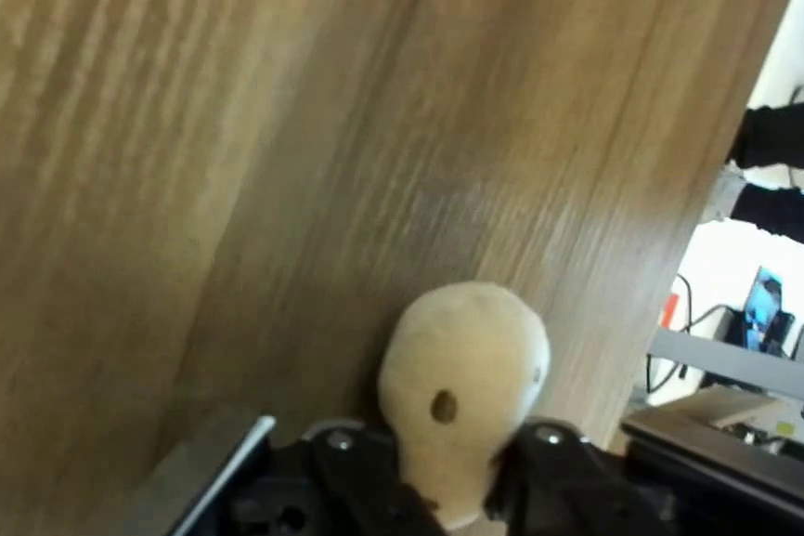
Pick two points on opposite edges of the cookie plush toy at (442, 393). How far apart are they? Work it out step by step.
Real size ≈ 3.2 cm
Edge pixels: (381, 365), (517, 428)
Size in the image = sqrt((517 - 381)^2 + (428 - 365)^2) = 150 px
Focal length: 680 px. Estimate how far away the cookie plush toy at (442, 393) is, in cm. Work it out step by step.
Distance from the camera = focal length * real size / size in the image = 680 * 3.2 / 150 = 14.5 cm
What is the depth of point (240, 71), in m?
0.124
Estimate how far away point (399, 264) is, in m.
0.157
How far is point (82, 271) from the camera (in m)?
0.117
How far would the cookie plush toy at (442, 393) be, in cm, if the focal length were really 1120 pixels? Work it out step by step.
Distance from the camera = focal length * real size / size in the image = 1120 * 3.2 / 150 = 23.9 cm
